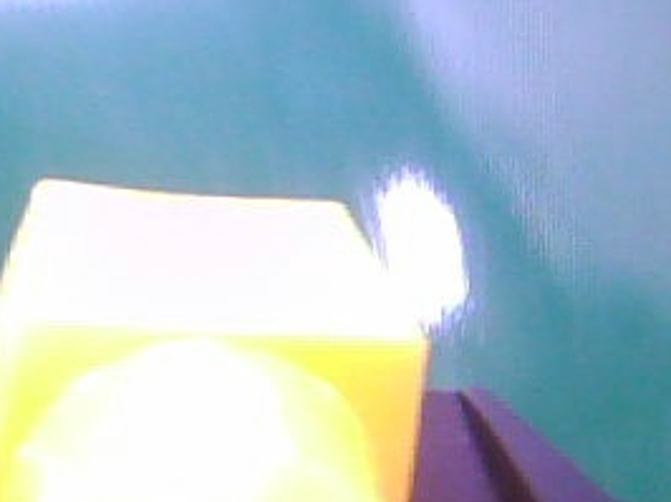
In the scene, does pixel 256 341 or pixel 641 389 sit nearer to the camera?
pixel 256 341

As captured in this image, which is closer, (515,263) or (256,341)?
(256,341)

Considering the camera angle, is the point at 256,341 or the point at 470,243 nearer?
the point at 256,341

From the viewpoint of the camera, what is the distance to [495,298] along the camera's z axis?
39.5 centimetres

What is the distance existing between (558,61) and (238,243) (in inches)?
12.80

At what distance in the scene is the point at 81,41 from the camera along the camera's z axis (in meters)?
0.414

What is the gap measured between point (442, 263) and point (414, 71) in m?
0.066

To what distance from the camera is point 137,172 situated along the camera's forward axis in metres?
0.400

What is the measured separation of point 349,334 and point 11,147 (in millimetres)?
324

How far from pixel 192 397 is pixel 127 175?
31.7cm

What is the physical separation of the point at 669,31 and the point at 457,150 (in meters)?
0.081

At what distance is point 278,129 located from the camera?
1.338ft

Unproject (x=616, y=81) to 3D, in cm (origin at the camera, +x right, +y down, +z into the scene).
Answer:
(9.0, -5.5, 41.8)

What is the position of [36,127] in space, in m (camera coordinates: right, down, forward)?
(-0.098, -0.040, 0.403)

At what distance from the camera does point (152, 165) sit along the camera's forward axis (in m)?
0.401

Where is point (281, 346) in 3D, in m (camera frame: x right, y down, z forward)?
(-0.004, 0.007, 0.096)

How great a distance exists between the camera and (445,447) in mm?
114

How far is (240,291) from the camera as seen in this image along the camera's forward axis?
0.333 feet

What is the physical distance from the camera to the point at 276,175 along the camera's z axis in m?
0.403

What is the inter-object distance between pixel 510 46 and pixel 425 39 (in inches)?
1.10

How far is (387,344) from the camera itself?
0.097 m
